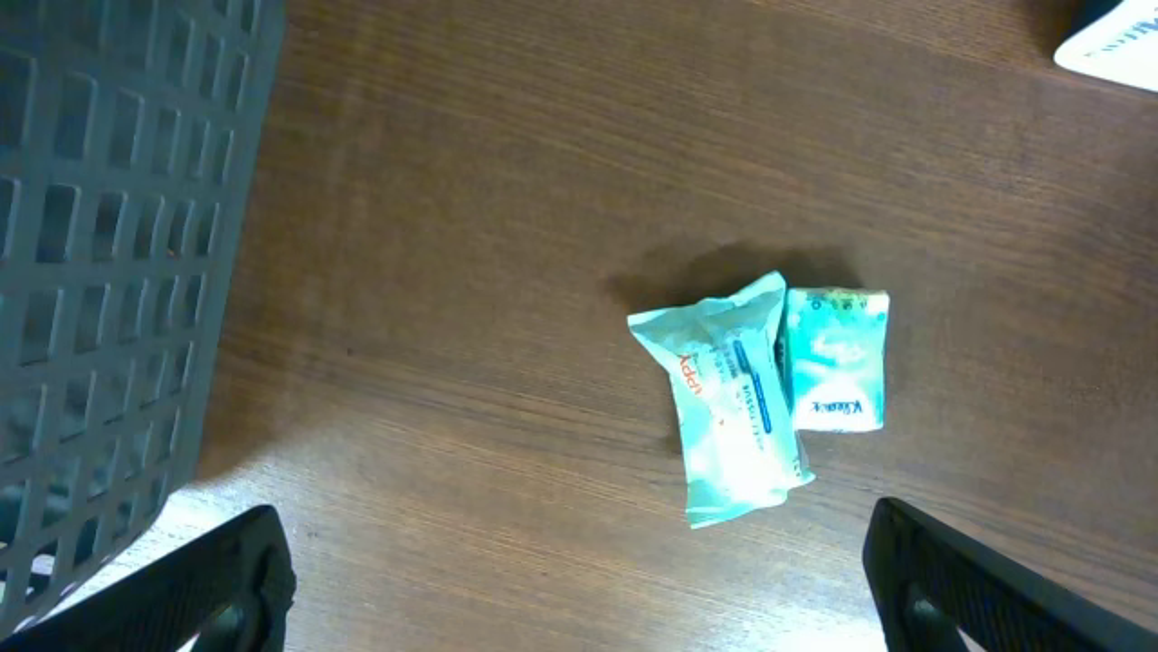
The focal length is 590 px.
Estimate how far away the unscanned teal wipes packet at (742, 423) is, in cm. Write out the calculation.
Real span ≈ 12.2 cm
Endpoints: (705, 299), (768, 506)
Apparent span = √((768 - 705)² + (506 - 299)²) = 216 px
Distance = focal length × real span / apparent span = 590 × 12.2 / 216 = 33.3 cm
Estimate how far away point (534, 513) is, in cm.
35.7
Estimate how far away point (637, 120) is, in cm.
33.1
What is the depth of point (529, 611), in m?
0.364
